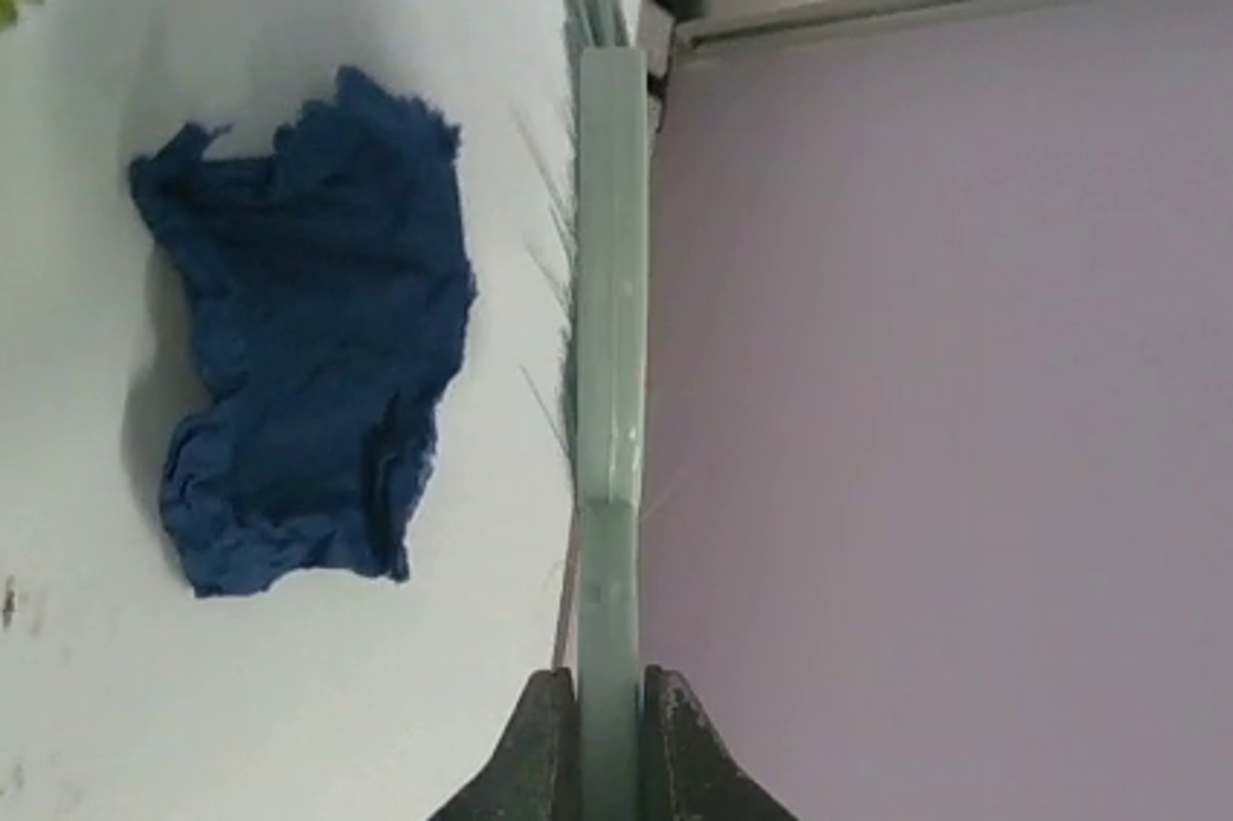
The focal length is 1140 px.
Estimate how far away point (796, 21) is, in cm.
40.5
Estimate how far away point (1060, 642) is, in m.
0.346
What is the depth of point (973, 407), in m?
0.365
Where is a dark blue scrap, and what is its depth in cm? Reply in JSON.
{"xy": [314, 253], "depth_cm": 26.4}
